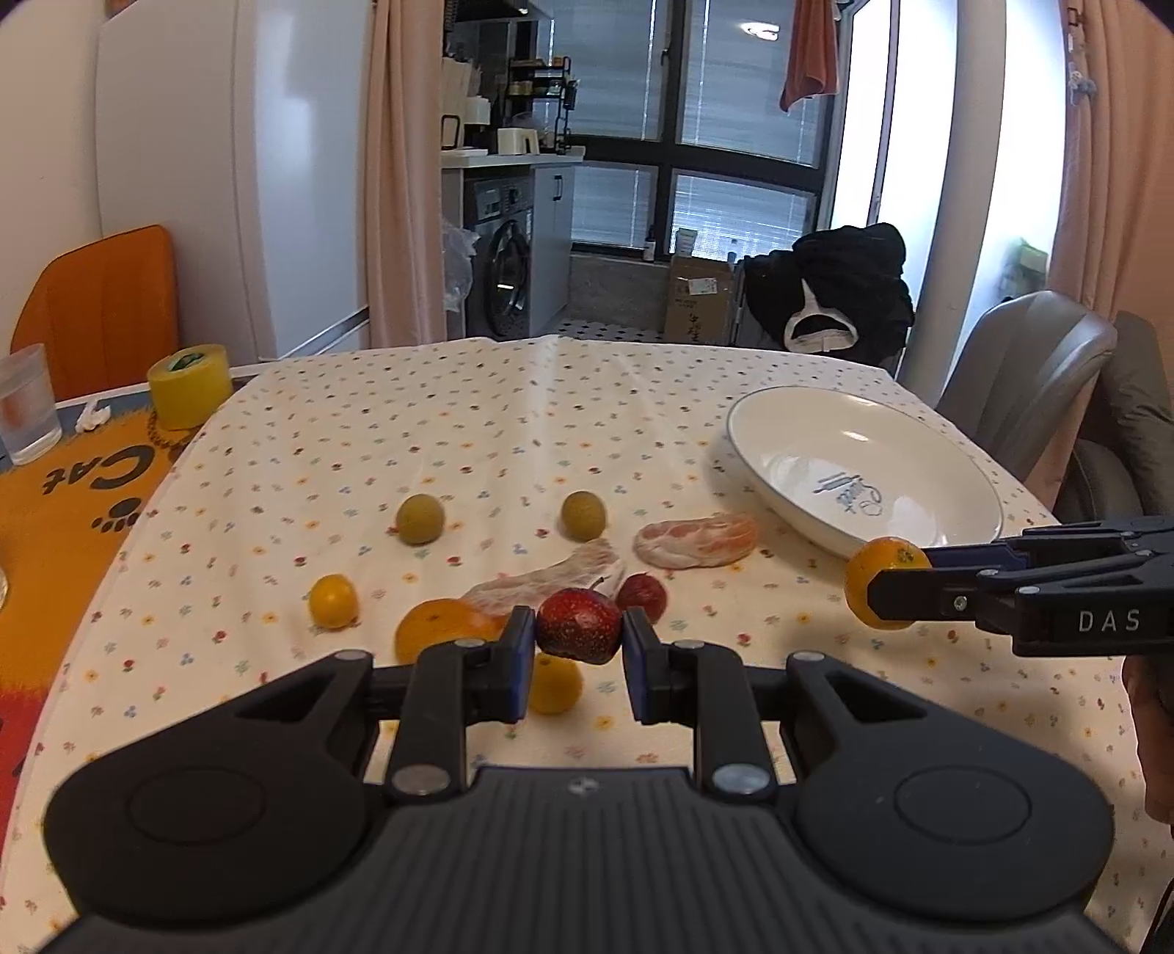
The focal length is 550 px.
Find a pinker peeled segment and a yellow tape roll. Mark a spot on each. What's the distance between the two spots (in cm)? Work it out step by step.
Pinker peeled segment: pixel (695, 541), depth ~ 27.7 cm
Yellow tape roll: pixel (189, 384), depth ~ 36.5 cm
Difference across the image ~ 40.4 cm
Depth difference = 36.5 - 27.7 = 8.8 cm
Straight-line distance = sqrt(difference across the image**2 + depth difference**2) = sqrt(40.4**2 + 8.8**2) = 41.3 cm
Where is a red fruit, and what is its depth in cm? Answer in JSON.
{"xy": [578, 626], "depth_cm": 14.1}
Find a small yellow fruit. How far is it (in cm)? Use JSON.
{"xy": [332, 600], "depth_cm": 22.9}
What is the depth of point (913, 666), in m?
0.23
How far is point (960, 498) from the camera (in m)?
0.32
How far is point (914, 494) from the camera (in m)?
0.35
